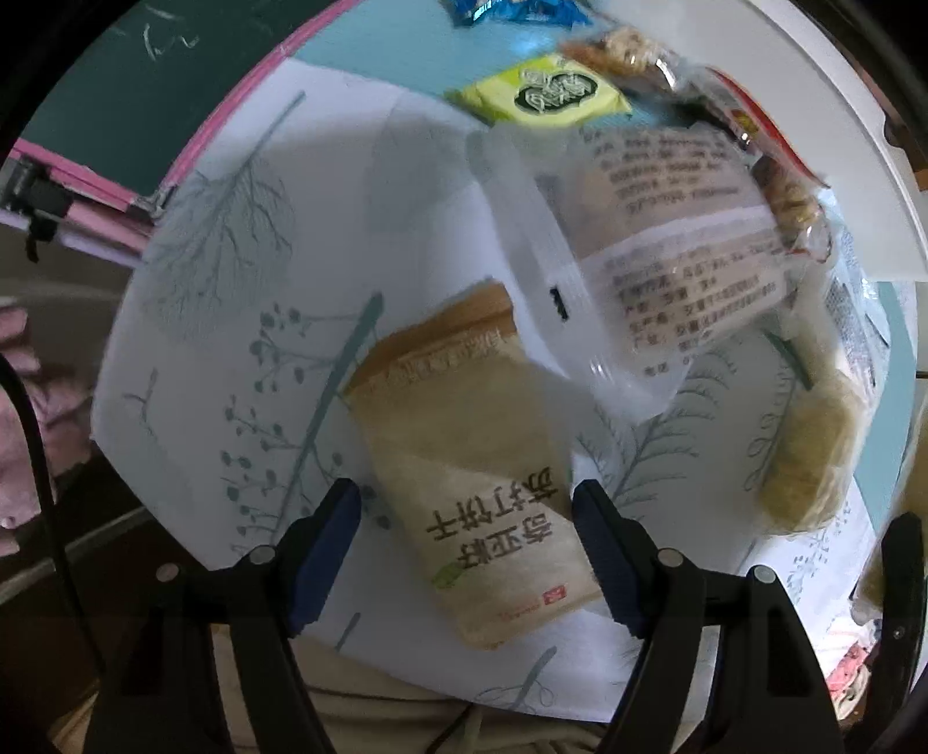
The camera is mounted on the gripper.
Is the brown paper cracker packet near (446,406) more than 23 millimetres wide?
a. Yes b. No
a
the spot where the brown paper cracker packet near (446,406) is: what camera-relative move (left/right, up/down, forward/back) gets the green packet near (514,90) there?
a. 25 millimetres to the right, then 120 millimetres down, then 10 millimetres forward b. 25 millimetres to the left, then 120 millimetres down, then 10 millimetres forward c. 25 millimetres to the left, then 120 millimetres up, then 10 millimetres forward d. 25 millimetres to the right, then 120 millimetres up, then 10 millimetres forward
b
